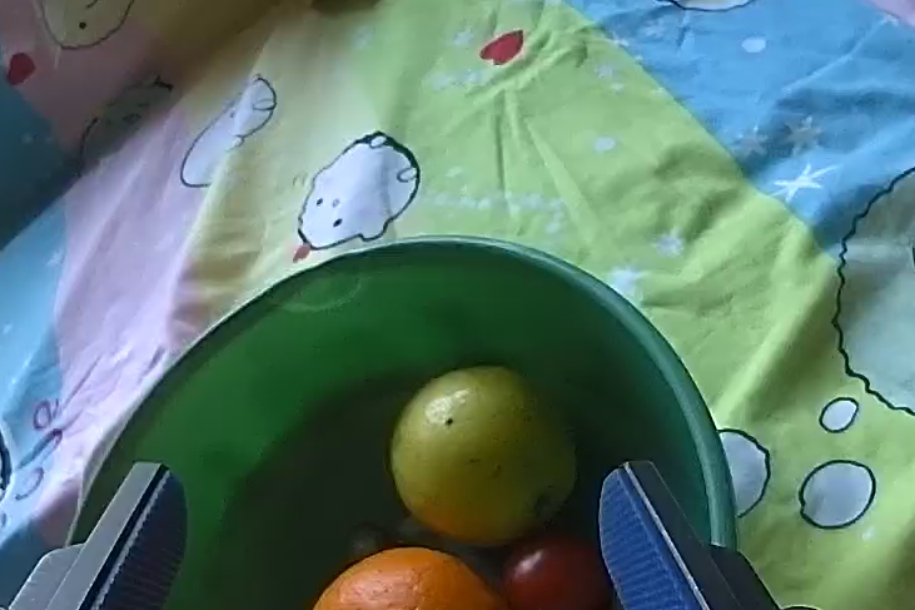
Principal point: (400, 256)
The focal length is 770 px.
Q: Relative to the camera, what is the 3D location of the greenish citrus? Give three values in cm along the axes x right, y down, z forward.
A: (2.4, 5.0, 21.0)
